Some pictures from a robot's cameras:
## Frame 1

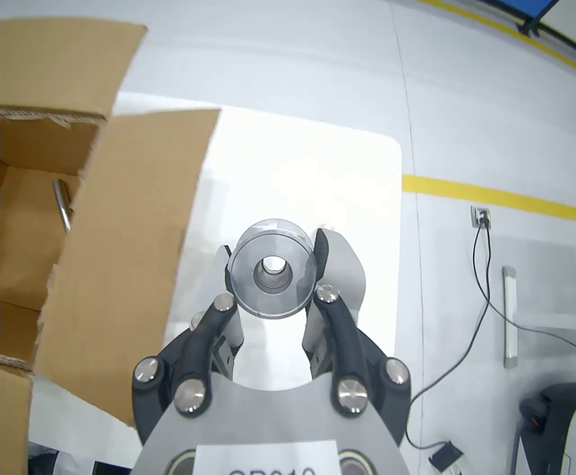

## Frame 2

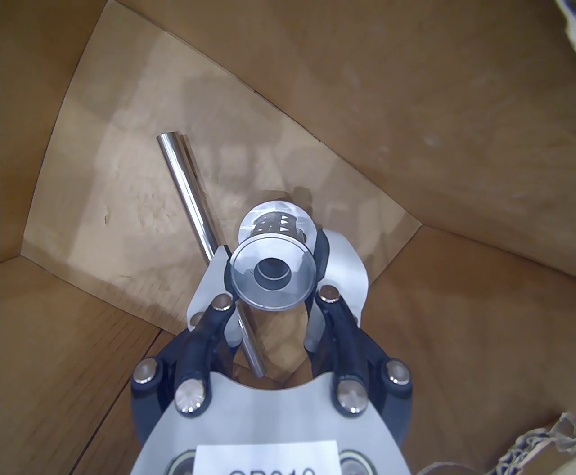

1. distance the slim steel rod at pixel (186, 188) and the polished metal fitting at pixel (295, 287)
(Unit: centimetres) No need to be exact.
11 centimeters
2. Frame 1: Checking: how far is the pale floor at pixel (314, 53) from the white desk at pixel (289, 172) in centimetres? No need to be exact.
128 centimeters
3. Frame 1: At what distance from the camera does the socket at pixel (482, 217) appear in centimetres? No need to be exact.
105 centimeters
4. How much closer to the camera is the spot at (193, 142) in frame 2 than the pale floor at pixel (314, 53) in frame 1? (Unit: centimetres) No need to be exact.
104 centimeters
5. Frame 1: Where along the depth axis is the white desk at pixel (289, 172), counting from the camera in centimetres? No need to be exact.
38 centimeters
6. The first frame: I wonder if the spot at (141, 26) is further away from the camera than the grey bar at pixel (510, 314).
no
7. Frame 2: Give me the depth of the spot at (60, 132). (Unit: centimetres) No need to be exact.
15 centimeters
